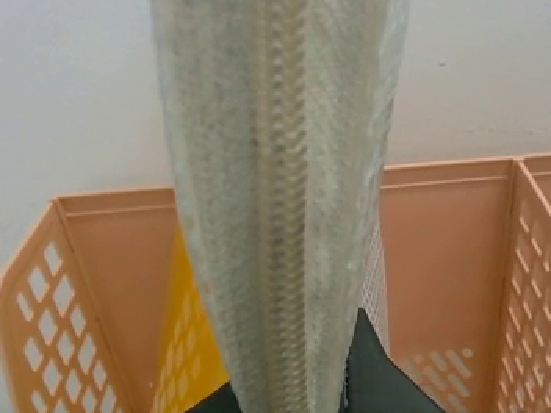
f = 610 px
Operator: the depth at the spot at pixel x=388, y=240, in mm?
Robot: 336 mm
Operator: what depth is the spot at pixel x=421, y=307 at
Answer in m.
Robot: 0.358 m
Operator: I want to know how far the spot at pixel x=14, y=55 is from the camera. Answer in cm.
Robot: 37.9 cm
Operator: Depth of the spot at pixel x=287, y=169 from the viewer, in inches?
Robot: 2.4 in
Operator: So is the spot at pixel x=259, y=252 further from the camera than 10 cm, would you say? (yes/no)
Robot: No
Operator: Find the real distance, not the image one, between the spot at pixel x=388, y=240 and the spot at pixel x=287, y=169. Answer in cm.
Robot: 28.3 cm
